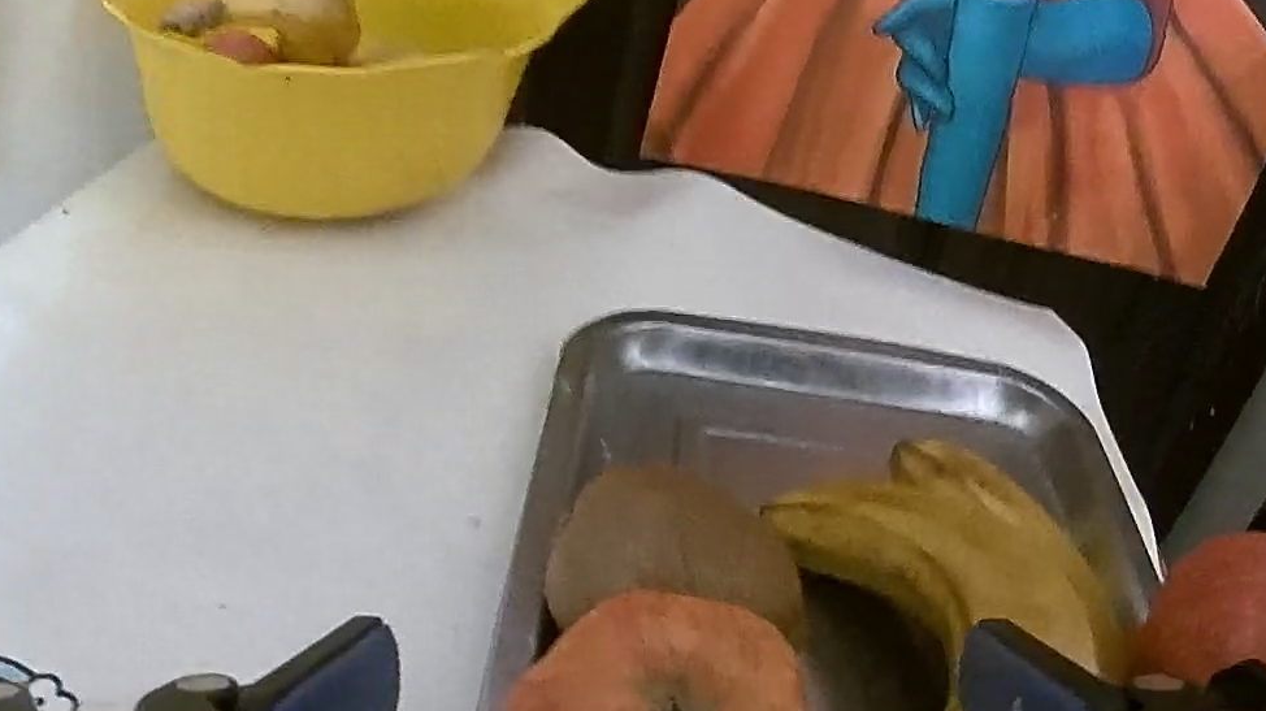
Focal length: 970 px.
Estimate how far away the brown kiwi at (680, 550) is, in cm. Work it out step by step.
Real size ≈ 6.1 cm
Endpoints: (551, 544), (791, 556)
Size in the image = sqrt((791 - 551)^2 + (556 - 544)^2) = 240 px
Depth = focal length * real size / size in the image = 970 * 6.1 / 240 = 24.7 cm
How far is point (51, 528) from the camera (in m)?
0.232
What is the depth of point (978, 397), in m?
0.383
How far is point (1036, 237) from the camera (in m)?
0.863
